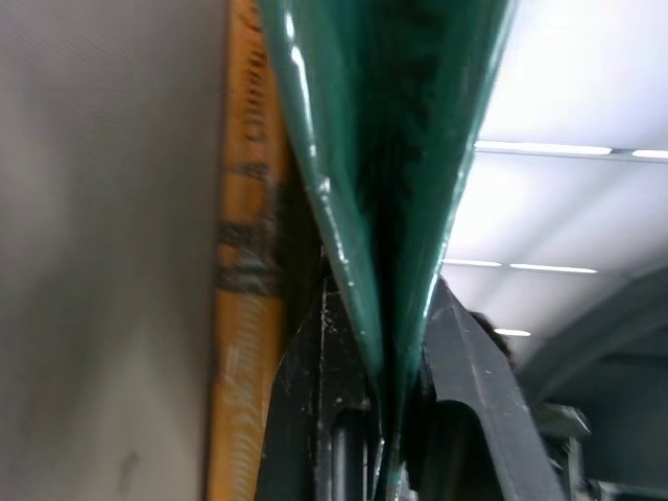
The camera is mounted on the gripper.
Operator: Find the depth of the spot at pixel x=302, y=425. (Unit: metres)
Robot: 0.060 m
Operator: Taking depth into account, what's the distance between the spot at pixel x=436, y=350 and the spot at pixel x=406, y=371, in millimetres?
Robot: 6 mm
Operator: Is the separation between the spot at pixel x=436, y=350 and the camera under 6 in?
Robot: Yes
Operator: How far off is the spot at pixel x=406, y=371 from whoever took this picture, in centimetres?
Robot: 6.4 cm
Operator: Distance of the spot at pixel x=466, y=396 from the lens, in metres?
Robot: 0.061 m
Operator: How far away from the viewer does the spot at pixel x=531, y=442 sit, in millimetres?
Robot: 59 mm
